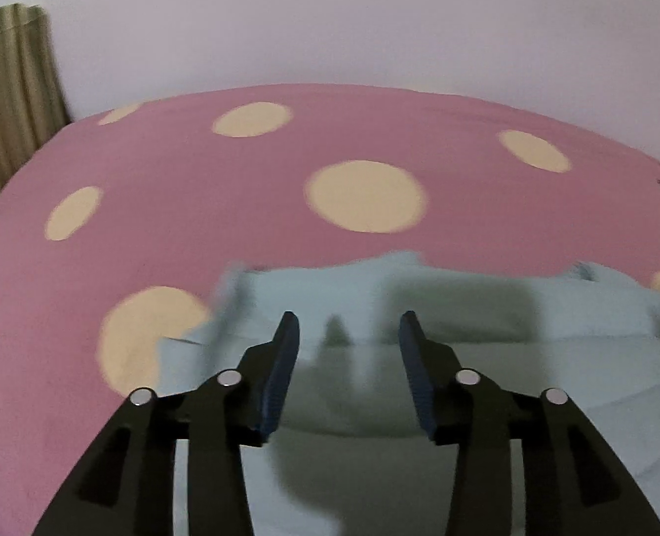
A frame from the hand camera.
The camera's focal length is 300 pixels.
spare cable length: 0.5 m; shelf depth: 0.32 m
From where this photo was taken, how far away is point column 165, row 27? Roughly is fine.

About 36 cm from the camera.

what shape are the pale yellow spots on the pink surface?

round

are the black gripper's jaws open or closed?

open

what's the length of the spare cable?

the spare cable is 0.5 m long.

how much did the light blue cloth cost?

can't tell from the photo

Is point column 345, row 238 nearer to the point the photo was taken from than point column 165, row 41? True or false?

true

Camera distance of the plain pale wall near column 350, row 16? Roughly is fine.

33 cm or so.

